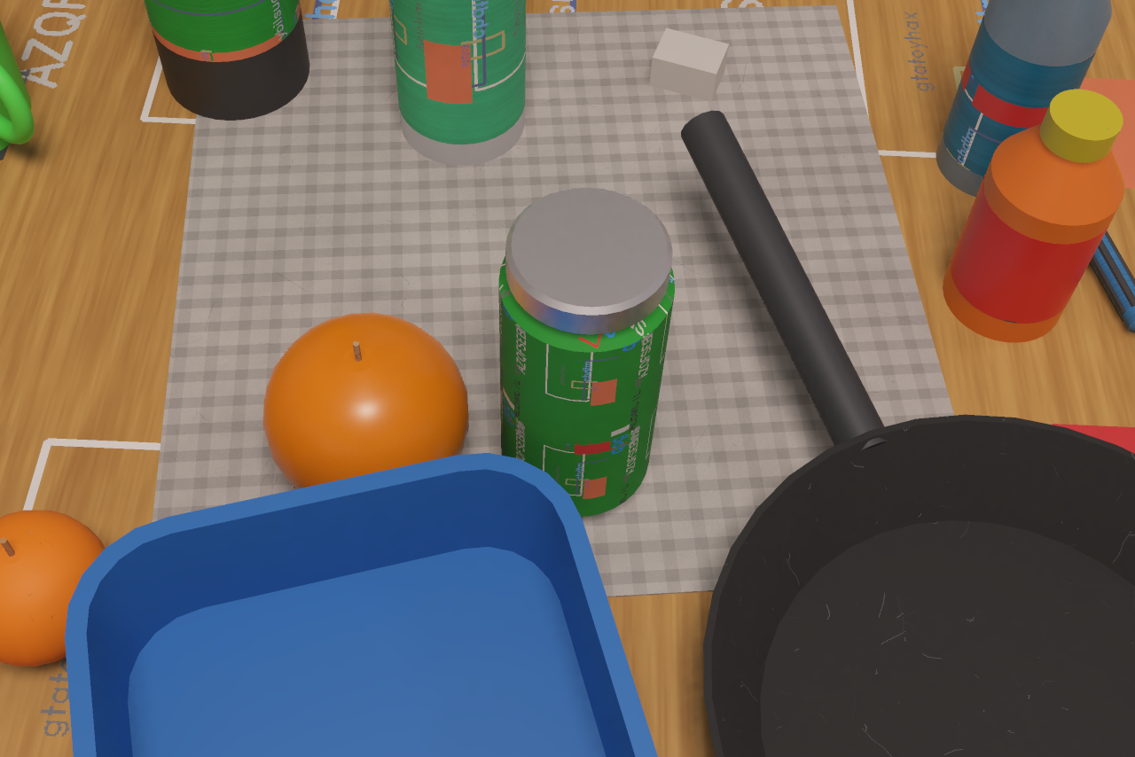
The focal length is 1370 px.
| farther object (the bottle near (1037, 221) | the jar near (584, 340)) | The bottle |
| the block near (688, 65) distance from the bottle near (1037, 221) | 21.7 centimeters |
| camera depth of the block near (688, 65) | 72.0 centimeters |
| how much farther the point at (132, 512) is than the point at (584, 604) | 8.3 centimeters |
| d(the jar near (584, 340), the point at (1102, 706)) | 25.5 centimeters |
| the point at (71, 329) depth estimate | 63.4 centimeters |
| nearer to lens (the point at (1102, 706) / the point at (803, 55)) | The point at (1102, 706) |
